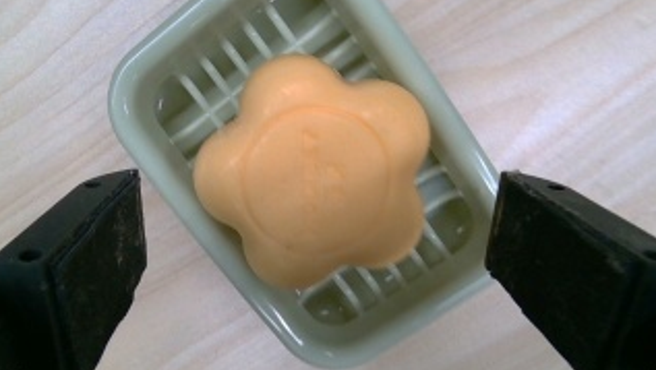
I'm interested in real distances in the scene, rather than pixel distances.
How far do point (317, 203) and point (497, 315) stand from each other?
0.106 m

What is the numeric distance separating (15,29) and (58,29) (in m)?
0.016

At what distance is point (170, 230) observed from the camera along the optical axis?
169 mm

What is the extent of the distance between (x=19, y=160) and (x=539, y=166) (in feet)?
0.637

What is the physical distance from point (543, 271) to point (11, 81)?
18.0cm

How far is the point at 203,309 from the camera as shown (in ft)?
0.577

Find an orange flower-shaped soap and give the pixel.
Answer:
(315,168)

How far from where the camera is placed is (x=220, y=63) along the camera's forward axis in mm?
140

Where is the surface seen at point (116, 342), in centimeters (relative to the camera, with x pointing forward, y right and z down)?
(17.8, -8.8, 6.5)

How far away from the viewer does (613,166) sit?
17.1 cm

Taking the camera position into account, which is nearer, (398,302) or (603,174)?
(398,302)

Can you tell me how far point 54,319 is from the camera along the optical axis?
0.208ft

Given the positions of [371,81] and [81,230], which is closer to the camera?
[81,230]

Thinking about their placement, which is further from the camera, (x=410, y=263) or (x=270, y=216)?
(x=410, y=263)

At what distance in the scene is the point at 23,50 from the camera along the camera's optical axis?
155mm

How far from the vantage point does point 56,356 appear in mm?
64

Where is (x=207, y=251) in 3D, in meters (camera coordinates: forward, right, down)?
(0.138, -0.038, 0.021)

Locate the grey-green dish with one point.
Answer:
(162, 73)

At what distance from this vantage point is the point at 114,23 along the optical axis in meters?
0.154
